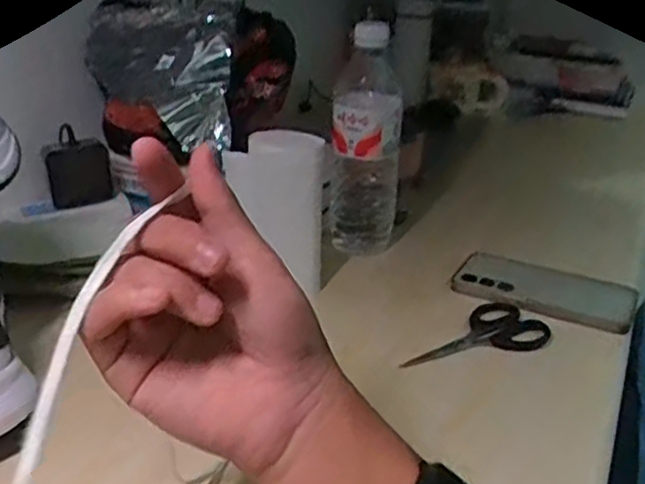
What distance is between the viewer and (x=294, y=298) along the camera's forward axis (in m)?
0.29

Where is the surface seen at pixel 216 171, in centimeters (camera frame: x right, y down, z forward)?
(-4.5, -2.9, 28.9)

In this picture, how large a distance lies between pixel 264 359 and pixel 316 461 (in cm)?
4.6

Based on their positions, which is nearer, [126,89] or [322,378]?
[322,378]

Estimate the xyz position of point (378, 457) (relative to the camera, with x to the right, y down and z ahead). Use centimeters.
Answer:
(2.3, 8.9, 28.5)

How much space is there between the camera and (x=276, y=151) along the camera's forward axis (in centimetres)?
59.0

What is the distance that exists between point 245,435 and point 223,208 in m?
0.09

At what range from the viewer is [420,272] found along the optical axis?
0.68 metres

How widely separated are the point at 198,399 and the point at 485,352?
0.32 metres

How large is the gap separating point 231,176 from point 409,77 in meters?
0.78

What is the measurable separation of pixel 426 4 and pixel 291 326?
105.8cm

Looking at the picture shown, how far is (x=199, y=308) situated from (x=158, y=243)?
3.1cm

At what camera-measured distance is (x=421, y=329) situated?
1.971ft

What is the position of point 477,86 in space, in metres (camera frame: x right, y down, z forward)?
(0.307, -0.309, 1.365)

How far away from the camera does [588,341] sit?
569 millimetres

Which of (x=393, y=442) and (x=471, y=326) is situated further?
(x=471, y=326)

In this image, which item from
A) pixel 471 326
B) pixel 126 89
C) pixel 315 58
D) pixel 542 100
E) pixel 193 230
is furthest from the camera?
pixel 315 58

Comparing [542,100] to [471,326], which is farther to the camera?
[542,100]

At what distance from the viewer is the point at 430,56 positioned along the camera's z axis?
1.28 m

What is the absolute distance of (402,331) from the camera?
1.965ft

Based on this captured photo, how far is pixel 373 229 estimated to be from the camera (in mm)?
695

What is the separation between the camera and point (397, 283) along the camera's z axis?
0.65 metres

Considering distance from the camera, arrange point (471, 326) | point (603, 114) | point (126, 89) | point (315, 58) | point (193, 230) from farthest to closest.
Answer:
point (315, 58), point (603, 114), point (126, 89), point (471, 326), point (193, 230)
